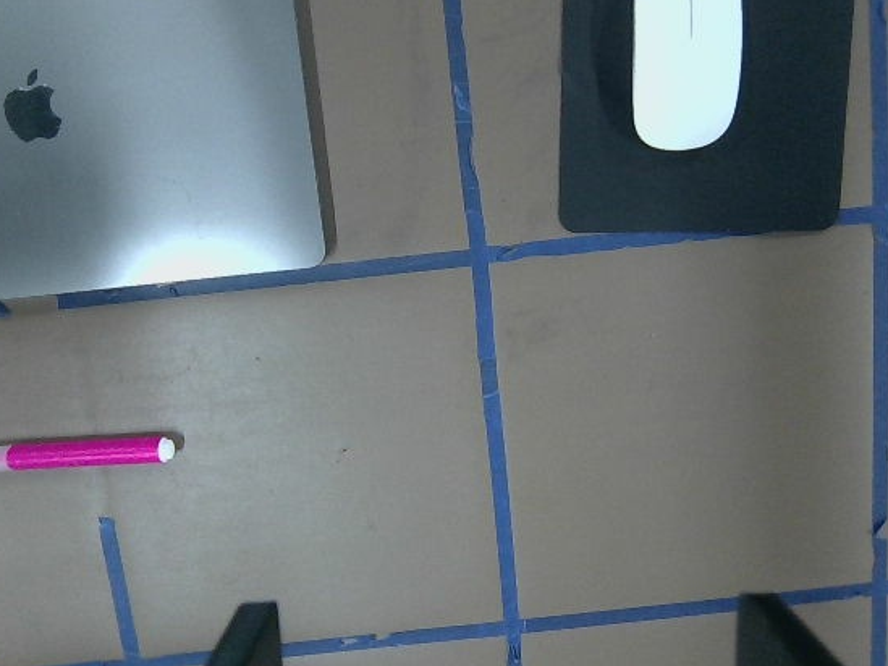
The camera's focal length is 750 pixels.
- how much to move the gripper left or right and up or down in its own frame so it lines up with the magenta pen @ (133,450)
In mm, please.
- The gripper should go 201 mm to the left and 31 mm down.
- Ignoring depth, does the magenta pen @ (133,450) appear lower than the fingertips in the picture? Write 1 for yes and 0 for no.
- 0.
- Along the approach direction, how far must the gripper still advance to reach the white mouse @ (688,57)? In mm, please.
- Approx. 267 mm.
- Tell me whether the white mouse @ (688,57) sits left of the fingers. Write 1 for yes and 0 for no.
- 0
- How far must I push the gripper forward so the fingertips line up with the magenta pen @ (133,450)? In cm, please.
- About 28.5 cm, forward only.
